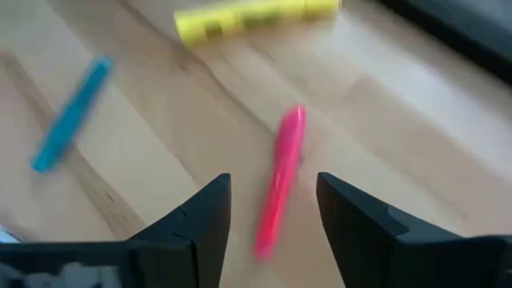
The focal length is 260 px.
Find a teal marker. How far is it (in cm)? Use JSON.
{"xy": [66, 124], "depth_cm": 16.9}
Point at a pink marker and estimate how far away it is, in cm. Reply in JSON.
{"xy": [292, 127], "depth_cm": 15.8}
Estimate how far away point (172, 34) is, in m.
0.200
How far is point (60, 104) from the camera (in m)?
0.183
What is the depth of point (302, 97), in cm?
17.3
